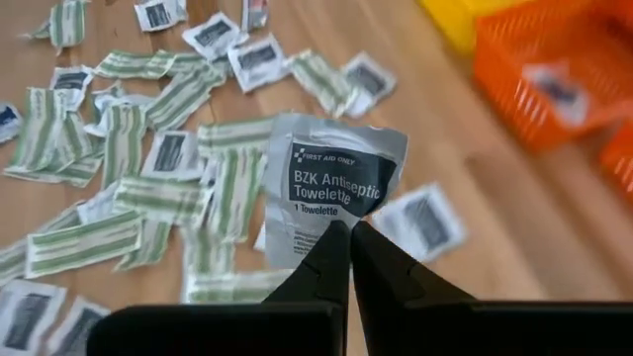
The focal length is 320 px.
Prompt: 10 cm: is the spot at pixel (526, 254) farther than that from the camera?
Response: yes

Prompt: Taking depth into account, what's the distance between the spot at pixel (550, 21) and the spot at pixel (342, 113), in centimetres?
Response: 19.2 cm

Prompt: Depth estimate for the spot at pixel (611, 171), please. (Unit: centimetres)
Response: 23.4 cm

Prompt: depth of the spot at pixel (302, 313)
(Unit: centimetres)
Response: 3.4 cm

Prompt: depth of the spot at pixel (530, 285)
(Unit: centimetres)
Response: 21.7 cm

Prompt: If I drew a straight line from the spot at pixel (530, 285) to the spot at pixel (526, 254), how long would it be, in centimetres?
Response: 2.1 cm

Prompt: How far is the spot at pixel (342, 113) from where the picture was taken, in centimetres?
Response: 28.1 cm

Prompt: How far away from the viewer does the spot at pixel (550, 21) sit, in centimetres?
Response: 26.9 cm

